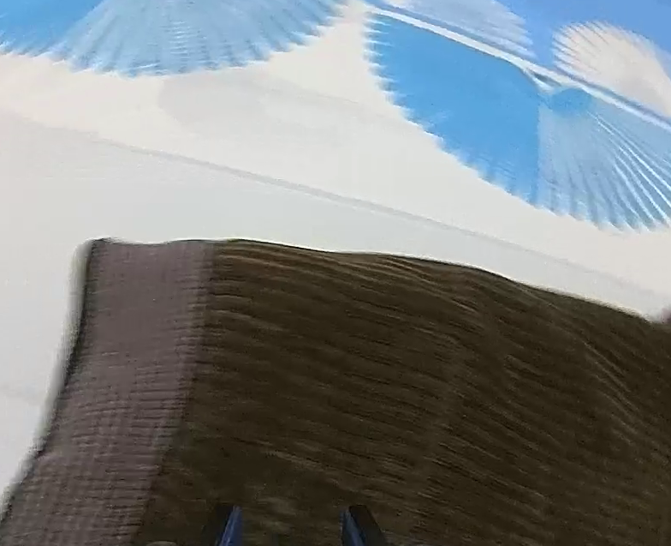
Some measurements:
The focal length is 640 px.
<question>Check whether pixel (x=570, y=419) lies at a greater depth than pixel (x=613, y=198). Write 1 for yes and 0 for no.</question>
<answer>0</answer>
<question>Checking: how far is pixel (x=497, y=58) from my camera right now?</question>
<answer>44.5 centimetres</answer>
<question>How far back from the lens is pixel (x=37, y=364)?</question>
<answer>23.1 centimetres</answer>
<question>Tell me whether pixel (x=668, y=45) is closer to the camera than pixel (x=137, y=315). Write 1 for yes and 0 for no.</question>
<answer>0</answer>
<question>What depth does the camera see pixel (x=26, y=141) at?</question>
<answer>30.0 centimetres</answer>
